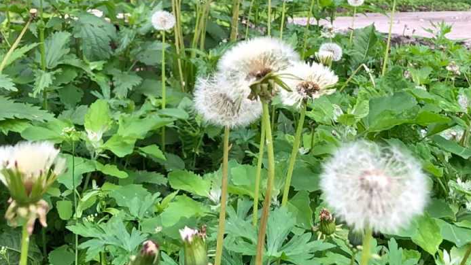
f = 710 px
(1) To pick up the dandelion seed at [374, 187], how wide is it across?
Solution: 4.0 centimetres
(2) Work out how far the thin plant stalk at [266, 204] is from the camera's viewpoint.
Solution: 37.4 centimetres
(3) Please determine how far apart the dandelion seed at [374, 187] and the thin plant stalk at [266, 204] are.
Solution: 7.1 centimetres
